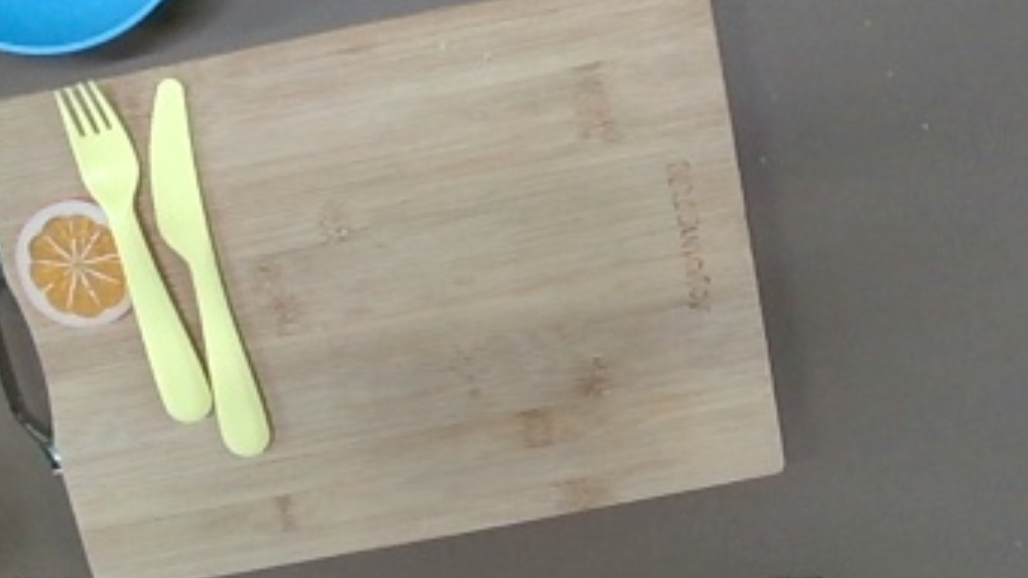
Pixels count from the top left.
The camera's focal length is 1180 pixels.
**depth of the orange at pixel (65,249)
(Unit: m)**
Around 0.516 m.

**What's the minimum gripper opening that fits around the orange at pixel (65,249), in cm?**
Approximately 4.4 cm.

